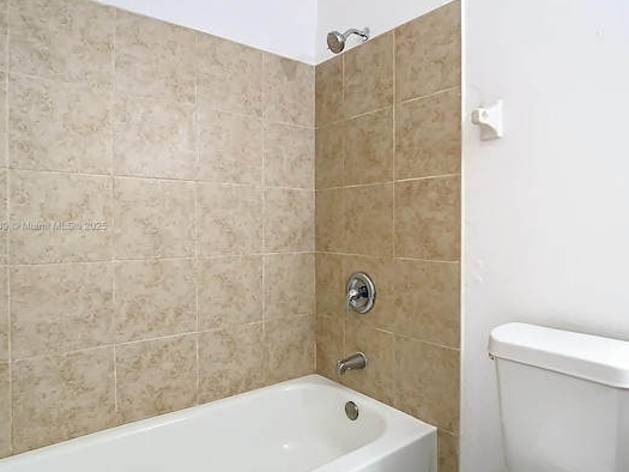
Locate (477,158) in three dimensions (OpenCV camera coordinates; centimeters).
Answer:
(52, -25, 133)

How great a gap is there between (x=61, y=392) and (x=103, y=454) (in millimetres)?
253

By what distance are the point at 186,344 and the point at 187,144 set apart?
2.51 feet

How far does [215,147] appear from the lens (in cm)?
171

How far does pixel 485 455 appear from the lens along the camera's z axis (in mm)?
1333

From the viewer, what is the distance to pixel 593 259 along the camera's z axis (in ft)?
3.54

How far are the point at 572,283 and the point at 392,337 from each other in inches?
27.1

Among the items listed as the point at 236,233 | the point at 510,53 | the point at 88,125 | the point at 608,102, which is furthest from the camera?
the point at 236,233

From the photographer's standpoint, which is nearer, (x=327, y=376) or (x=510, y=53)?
(x=510, y=53)

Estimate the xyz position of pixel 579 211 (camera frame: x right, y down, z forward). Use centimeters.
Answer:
(70, -7, 110)

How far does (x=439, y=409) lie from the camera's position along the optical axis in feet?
4.80

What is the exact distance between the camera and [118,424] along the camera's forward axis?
1.56 metres

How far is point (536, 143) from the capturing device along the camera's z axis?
3.89 feet

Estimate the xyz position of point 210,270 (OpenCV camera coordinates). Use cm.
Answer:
(-41, 13, 173)

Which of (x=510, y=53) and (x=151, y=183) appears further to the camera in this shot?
(x=151, y=183)

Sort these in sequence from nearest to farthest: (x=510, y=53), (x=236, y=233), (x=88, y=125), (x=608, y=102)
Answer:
1. (x=608, y=102)
2. (x=510, y=53)
3. (x=88, y=125)
4. (x=236, y=233)

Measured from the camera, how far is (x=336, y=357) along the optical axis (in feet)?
6.29

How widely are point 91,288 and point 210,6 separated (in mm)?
1150

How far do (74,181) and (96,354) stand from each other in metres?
0.59

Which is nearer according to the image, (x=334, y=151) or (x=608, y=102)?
(x=608, y=102)

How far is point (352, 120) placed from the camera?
5.82 ft

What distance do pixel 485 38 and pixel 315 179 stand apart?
37.0 inches

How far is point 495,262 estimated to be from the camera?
1.30 meters
